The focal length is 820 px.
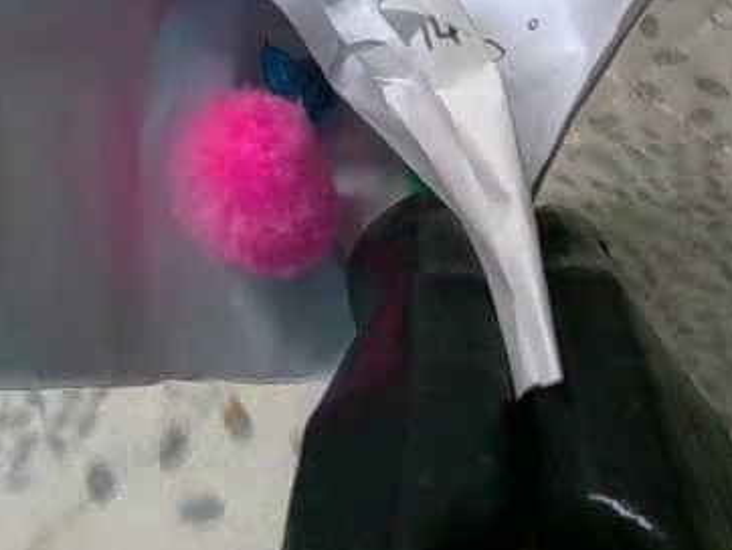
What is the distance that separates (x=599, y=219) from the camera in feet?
0.592

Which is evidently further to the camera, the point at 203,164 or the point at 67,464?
the point at 67,464

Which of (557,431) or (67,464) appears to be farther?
(67,464)

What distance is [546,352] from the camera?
0.064m

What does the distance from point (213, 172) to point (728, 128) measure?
0.140 m

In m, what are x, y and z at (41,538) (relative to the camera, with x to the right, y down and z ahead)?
(-0.061, 0.049, 0.164)

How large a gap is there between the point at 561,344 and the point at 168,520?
4.62 inches

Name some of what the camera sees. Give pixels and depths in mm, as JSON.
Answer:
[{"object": "pink pompom", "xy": [253, 180], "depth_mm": 98}]

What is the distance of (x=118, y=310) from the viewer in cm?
9.1

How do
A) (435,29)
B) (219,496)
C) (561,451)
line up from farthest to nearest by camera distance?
(219,496)
(435,29)
(561,451)

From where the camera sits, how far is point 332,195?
0.339 feet

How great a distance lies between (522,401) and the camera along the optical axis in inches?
2.50

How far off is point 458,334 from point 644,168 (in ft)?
0.450

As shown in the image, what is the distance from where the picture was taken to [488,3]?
0.111 metres

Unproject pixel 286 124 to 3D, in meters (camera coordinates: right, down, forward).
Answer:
(-0.010, -0.018, 0.098)

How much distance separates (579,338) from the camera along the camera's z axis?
65 millimetres

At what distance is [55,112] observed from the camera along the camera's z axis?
82 mm
